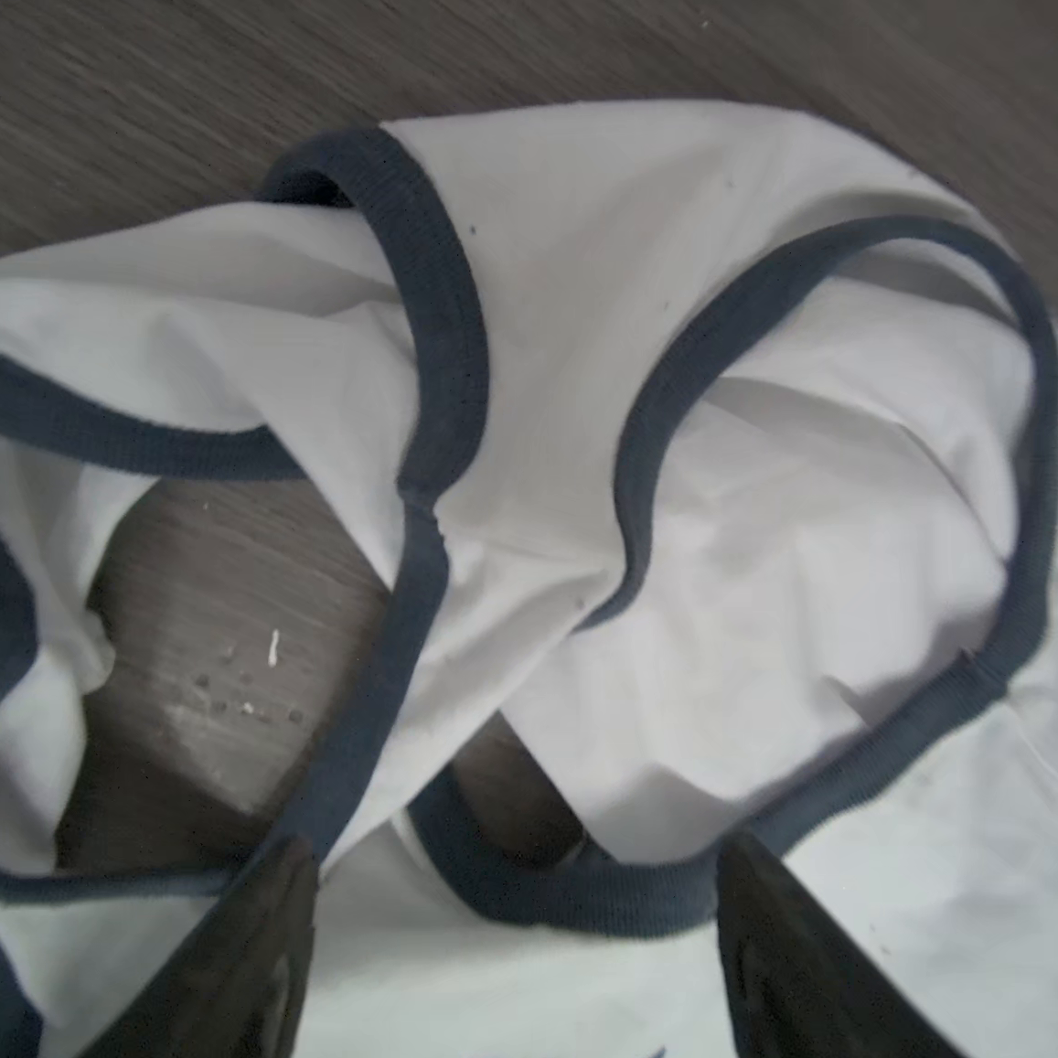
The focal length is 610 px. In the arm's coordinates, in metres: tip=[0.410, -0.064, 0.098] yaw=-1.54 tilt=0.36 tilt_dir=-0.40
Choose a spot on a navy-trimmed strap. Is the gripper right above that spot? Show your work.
Navy-trimmed strap: pixel (594, 894)
Going straight down, the gripper lands at: (460, 722)
Error right in the image ≈ 0.038 m
Error up in the image ≈ -0.055 m
Image right, in the arm's axes = (cos(yaw), sin(yaw)) = (cos(-1.54), sin(-1.54)) = (0.031, -1.000)
Image up, in the arm's axes = (-sin(yaw), cos(yaw)) = (1.000, 0.031)
Move = error right * image right + error up * image up = 0.038 * (0.031, -1.000) + (-0.055) * (1.000, 0.031) = (-0.054, -0.040) m
Goal = tip + move = (0.410, -0.064) + (-0.054, -0.040) = (0.356, -0.104) m
Length of the move = sqrt((-0.054)^2 + (-0.040)^2) = 0.067 m
Lined up (within 0.02 m)? 0.067 >= 0.02, so no
